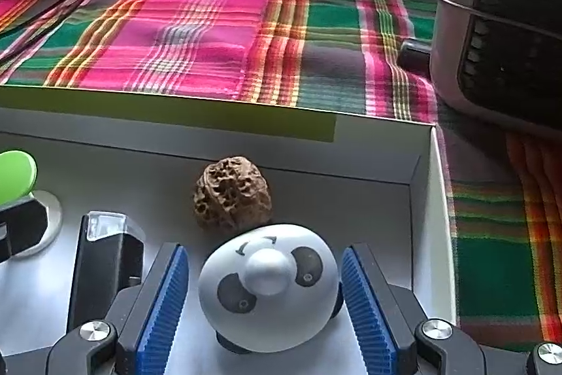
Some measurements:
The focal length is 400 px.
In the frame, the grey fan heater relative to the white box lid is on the right.
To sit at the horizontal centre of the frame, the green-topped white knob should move right.
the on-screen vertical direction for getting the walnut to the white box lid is up
